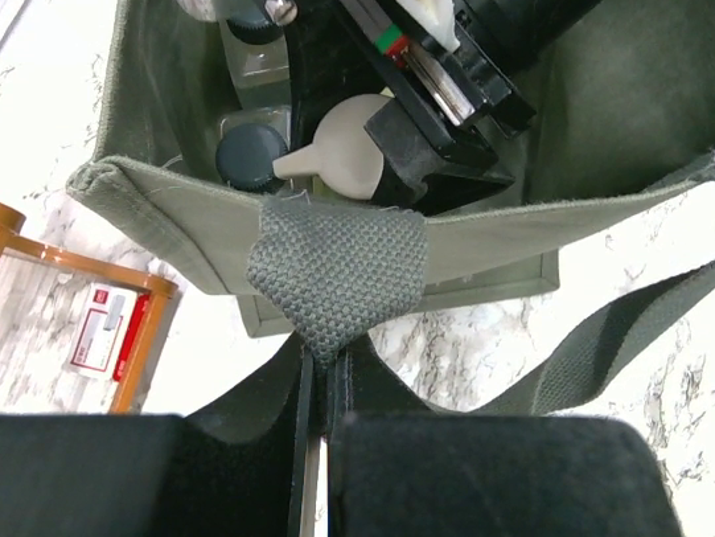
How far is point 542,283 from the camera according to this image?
40.9 centimetres

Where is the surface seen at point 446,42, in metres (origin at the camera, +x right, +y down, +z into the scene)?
(0.023, -0.057, 0.130)

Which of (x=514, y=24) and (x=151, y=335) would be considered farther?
(x=151, y=335)

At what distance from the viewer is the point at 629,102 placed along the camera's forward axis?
9.73 inches

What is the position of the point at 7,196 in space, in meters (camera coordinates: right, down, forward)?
(-0.299, -0.062, 0.437)

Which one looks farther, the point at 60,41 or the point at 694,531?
the point at 60,41

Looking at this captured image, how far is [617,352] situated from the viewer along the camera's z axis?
185mm

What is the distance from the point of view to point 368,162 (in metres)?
0.21

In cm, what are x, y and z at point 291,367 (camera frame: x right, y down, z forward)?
(-1.3, 1.9, 10.0)

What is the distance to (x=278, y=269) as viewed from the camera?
3.79 inches

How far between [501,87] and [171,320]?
34.3 centimetres

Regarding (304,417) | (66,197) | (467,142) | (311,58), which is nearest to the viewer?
(304,417)

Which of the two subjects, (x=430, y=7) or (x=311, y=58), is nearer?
(x=430, y=7)

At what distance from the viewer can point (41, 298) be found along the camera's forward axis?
1.357 feet

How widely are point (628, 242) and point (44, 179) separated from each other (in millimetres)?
497

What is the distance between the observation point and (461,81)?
0.13 metres

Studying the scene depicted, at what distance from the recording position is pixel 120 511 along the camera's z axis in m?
0.03

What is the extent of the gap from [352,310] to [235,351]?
320 millimetres

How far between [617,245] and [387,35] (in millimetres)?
360

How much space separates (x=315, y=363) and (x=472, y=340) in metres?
0.32

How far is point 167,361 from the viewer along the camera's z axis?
1.321 feet

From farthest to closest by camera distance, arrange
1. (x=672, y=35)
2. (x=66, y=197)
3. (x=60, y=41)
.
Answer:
(x=60, y=41) → (x=66, y=197) → (x=672, y=35)

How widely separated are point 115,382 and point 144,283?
0.09 metres
